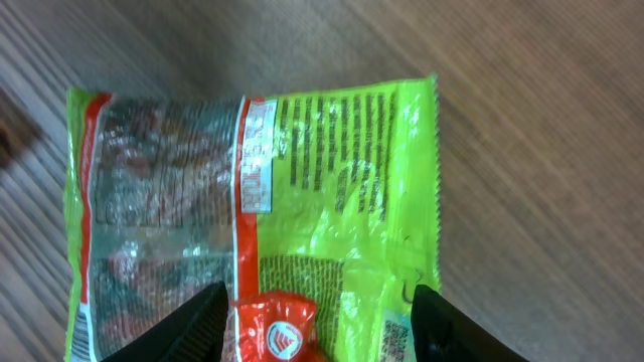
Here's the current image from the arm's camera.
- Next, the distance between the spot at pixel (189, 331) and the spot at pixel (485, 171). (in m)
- Best guess: 0.135 m.
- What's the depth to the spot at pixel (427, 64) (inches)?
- Looks like 5.9 in.
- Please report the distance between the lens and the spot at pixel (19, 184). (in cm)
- 16.6 cm or so.
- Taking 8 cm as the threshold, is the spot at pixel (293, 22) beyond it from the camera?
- yes
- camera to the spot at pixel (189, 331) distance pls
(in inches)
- It's about 2.7 in away.
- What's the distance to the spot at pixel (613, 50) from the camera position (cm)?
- 14.4 cm, roughly.
